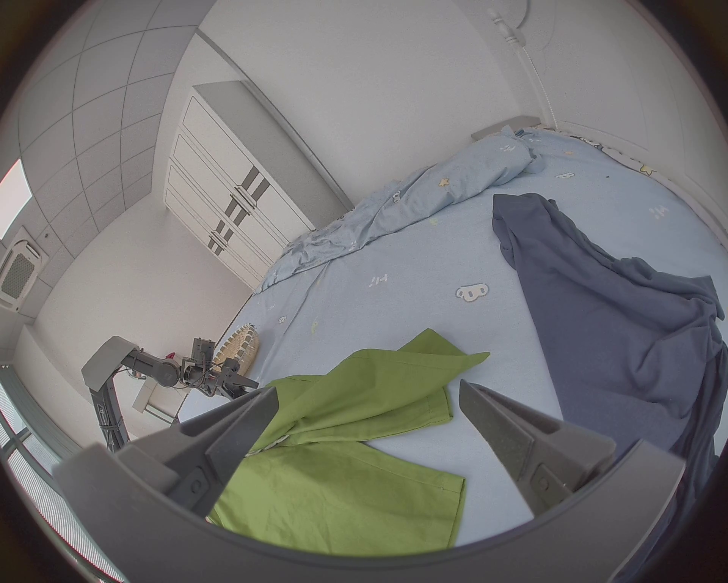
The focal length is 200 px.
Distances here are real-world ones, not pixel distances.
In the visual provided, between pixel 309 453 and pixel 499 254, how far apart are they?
0.440 meters

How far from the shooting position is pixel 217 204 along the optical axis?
1.441m

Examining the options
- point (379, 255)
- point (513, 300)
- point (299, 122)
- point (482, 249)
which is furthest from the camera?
point (299, 122)

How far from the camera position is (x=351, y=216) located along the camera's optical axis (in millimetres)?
832

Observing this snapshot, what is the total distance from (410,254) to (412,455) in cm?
39.9

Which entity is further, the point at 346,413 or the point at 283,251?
the point at 283,251

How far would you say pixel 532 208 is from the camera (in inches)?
9.82

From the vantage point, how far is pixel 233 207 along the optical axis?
4.673 feet

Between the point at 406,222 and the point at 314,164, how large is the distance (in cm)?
138.6

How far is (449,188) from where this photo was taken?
488mm

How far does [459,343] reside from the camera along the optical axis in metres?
0.243

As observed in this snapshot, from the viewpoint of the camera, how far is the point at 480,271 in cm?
30.0

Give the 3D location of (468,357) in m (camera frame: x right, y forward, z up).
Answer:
(0.114, 0.190, -0.071)

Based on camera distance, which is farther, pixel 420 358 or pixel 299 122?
pixel 299 122

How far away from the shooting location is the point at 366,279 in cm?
50.5

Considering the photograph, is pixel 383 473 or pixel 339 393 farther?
pixel 339 393

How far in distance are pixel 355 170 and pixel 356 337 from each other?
1546mm

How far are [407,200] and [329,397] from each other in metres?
0.591

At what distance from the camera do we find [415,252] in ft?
1.494

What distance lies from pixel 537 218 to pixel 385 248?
39.0cm

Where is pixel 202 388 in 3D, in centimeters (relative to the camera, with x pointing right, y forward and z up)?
(-35.7, 33.4, -21.5)

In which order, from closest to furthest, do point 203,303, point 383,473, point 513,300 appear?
point 383,473, point 513,300, point 203,303

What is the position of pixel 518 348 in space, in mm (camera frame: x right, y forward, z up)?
(185, 190, -67)
